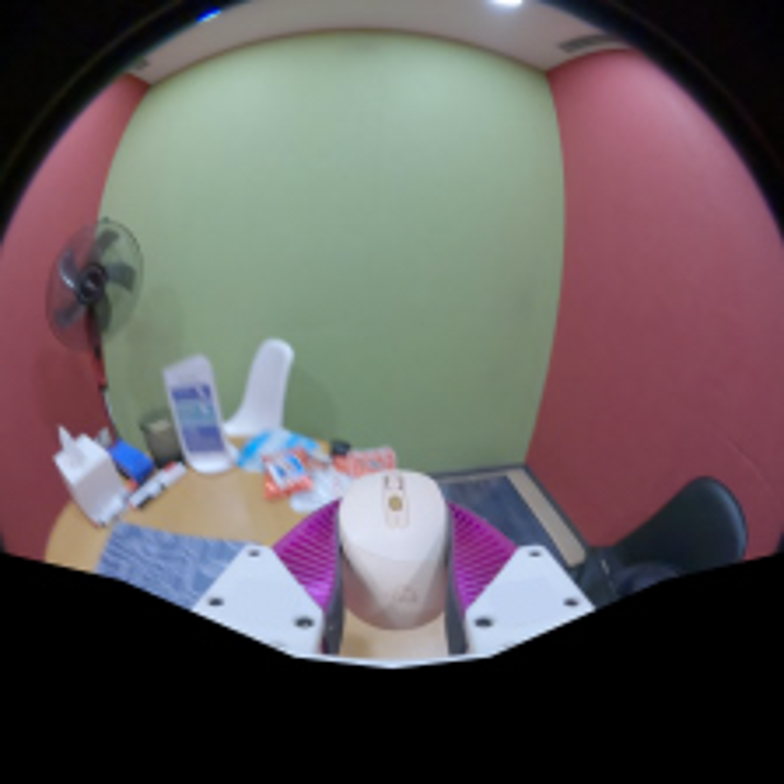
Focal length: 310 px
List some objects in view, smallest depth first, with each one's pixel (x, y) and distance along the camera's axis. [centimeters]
orange snack packet: [285, 474]; 47.6 cm
orange snack packet: [369, 460]; 55.3 cm
blue plastic packet: [267, 442]; 59.9 cm
white chair: [267, 379]; 96.4 cm

